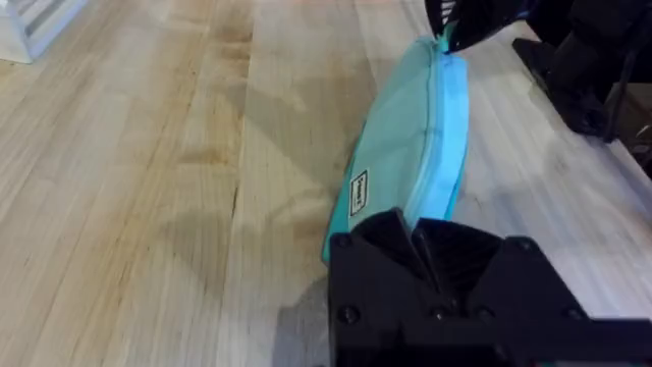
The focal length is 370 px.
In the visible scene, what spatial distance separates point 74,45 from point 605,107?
0.604 meters

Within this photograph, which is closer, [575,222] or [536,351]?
[536,351]

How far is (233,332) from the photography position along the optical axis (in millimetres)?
221

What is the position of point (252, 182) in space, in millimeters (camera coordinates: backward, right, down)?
(-293, -56, -3)

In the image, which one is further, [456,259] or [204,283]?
[204,283]

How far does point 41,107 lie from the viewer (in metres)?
0.294

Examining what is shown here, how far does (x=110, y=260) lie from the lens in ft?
0.759

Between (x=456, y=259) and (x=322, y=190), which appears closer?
(x=456, y=259)

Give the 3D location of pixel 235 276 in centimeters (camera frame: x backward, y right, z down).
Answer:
(-24.2, -5.7, 5.8)

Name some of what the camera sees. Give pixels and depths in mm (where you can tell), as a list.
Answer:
- white rack (31,23): 317 mm
- bag (413,153)

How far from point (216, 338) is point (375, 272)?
0.140 meters

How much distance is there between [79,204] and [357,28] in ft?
1.266

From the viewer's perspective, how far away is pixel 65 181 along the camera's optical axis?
10.17 inches

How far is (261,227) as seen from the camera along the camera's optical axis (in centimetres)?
26.9

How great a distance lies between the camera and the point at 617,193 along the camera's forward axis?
38.9 centimetres

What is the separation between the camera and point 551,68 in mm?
500

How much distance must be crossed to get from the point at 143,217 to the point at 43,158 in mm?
88

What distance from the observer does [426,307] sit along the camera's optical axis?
0.104m
